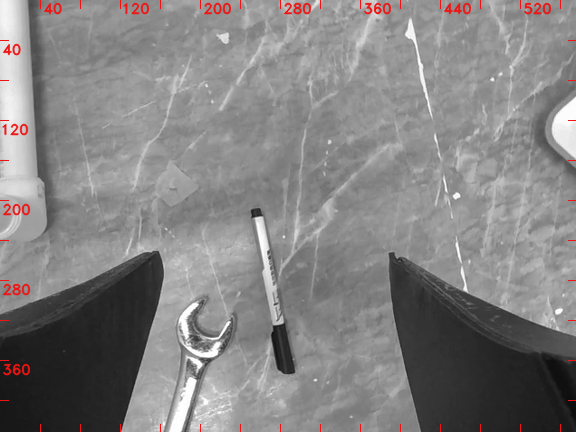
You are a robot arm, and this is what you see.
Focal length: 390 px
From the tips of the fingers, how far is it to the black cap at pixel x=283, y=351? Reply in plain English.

roughly 20.2 centimetres

